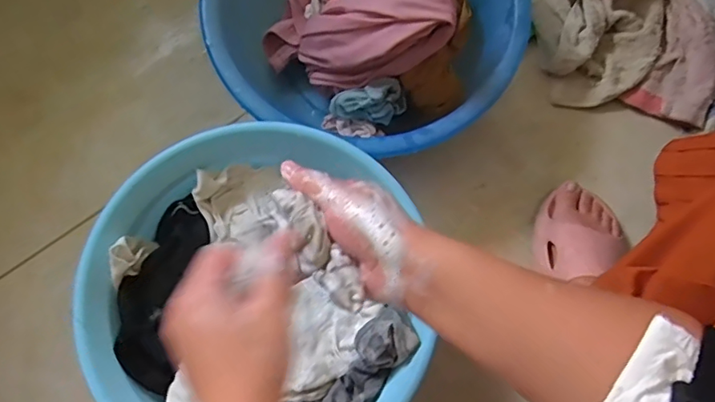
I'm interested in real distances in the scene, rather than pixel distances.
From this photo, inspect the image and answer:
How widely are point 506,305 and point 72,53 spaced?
0.71 meters

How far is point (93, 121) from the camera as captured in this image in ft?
2.32

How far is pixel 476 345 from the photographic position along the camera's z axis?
12.24 inches

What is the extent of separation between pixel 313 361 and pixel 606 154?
1.556 feet

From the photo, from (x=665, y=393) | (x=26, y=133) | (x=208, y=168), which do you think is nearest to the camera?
(x=665, y=393)

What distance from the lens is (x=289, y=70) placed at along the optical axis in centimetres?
70.1

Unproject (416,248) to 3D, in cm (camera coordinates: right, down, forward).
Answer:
(3.6, 2.9, 32.2)

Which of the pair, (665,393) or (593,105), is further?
(593,105)

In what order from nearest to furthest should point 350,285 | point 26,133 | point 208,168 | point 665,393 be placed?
point 665,393
point 350,285
point 208,168
point 26,133

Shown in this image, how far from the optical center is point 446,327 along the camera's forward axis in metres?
0.32

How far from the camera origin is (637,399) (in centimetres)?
26.3

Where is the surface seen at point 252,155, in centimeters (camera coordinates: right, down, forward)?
(-11.2, -4.8, 55.8)

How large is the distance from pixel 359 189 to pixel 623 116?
1.691 feet

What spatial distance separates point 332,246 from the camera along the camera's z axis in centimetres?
34.7

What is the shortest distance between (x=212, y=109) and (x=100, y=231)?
0.837ft

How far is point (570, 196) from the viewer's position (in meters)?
0.64

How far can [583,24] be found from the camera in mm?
694

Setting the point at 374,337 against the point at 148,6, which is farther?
the point at 148,6

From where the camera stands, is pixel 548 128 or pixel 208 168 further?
pixel 548 128

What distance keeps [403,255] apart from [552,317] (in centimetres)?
9.2

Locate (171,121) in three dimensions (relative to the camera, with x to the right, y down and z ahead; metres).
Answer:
(-0.254, -0.109, 0.712)

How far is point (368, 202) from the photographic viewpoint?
0.34m

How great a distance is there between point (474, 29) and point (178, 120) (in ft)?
1.35
